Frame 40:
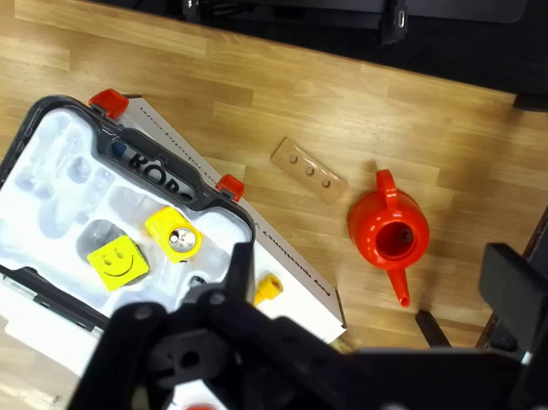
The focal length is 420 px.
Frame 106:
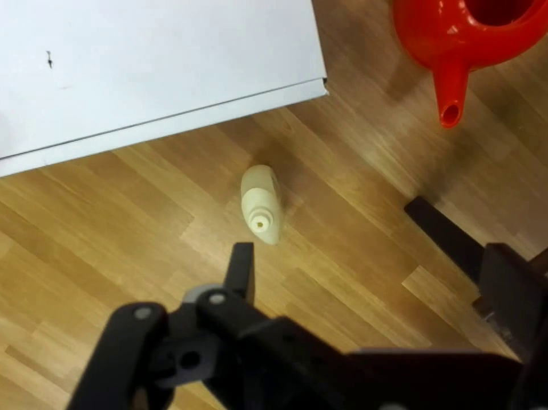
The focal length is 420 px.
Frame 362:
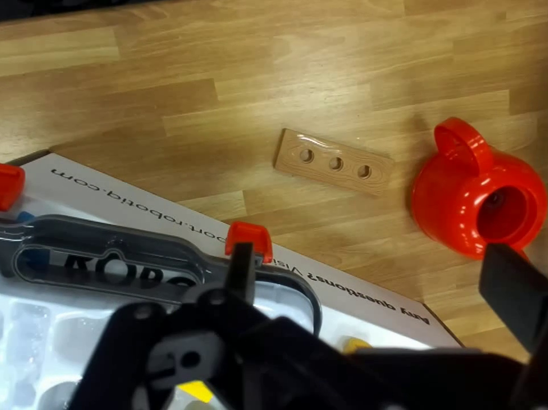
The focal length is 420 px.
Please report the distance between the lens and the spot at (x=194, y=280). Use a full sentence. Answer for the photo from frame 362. The distance from the camera to the spot at (x=194, y=280) is 279 mm.
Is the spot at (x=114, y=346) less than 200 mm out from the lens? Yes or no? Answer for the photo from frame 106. Yes
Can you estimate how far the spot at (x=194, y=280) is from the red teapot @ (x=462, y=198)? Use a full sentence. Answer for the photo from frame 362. The spot at (x=194, y=280) lies at a distance from the red teapot @ (x=462, y=198) of about 238 mm.
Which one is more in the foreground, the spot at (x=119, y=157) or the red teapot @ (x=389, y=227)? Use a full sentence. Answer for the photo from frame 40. When the spot at (x=119, y=157) and the red teapot @ (x=389, y=227) are compared by distance to the camera, the closer is the spot at (x=119, y=157).
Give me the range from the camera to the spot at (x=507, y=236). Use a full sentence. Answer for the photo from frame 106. The depth of the spot at (x=507, y=236) is 396 mm.
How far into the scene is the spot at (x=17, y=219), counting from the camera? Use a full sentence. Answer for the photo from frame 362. The distance from the camera to the spot at (x=17, y=219) is 264 mm.
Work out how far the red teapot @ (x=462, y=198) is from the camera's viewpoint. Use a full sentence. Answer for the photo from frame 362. The red teapot @ (x=462, y=198) lies at roughly 359 mm from the camera.
